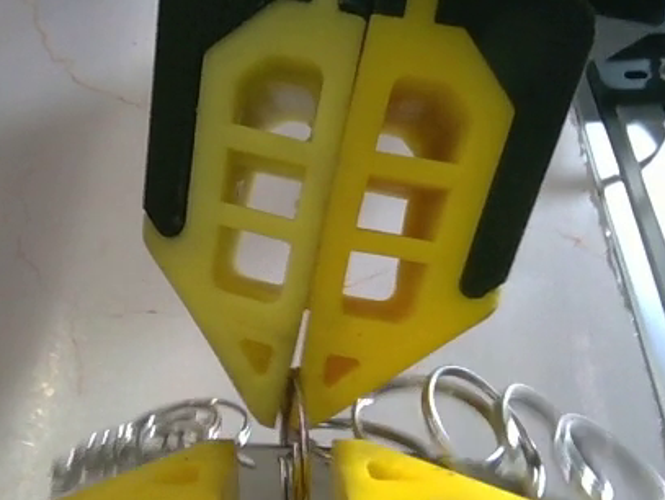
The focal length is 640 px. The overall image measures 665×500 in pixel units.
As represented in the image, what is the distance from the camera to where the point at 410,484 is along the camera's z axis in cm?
7.8

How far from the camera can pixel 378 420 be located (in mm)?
241

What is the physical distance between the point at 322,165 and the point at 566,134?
10.29 inches

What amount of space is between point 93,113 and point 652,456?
301 mm

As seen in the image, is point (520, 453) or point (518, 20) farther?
point (520, 453)

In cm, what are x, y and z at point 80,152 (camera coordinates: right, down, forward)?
(-13.1, -5.1, 32.4)

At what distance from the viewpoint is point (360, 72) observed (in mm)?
79

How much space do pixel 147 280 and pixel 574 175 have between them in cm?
19.8

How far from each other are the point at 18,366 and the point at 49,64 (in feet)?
0.644

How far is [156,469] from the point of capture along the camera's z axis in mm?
81

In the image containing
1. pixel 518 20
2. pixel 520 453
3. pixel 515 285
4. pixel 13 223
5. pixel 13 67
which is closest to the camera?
pixel 518 20

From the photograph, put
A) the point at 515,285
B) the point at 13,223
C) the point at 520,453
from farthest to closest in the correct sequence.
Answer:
the point at 13,223 > the point at 515,285 > the point at 520,453

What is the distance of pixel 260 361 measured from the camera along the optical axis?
0.313 ft

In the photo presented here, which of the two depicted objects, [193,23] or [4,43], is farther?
[4,43]

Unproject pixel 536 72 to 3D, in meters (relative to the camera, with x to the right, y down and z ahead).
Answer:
(0.024, -0.021, 0.079)

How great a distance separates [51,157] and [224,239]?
0.271 m

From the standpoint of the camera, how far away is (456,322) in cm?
9.1

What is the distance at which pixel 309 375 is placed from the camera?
0.095m

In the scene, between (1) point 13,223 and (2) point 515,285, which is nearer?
(2) point 515,285

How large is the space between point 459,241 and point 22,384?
227 millimetres

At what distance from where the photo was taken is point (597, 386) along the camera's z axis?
9.65 inches

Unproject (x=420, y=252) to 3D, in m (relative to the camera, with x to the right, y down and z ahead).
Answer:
(0.012, 0.000, 0.087)

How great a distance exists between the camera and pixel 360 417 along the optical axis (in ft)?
0.782
